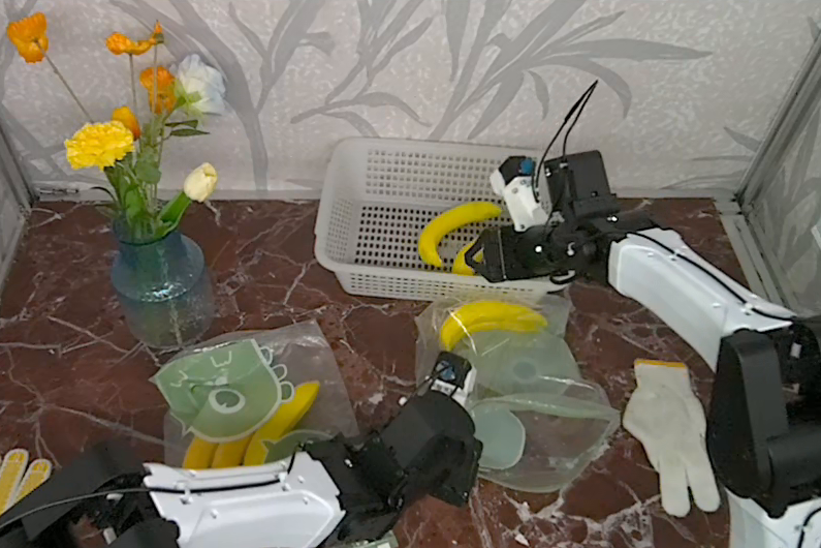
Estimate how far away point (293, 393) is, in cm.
95.2
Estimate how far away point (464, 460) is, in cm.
76.4
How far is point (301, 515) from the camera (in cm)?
57.8
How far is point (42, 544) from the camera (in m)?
0.477
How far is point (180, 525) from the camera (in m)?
0.480
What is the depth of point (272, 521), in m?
0.558
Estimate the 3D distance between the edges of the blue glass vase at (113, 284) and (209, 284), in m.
0.121
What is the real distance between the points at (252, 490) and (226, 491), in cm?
2.6
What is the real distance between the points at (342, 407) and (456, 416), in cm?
32.5
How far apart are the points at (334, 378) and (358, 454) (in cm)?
33.6
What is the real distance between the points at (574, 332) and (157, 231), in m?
0.583
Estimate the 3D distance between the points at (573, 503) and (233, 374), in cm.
44.6
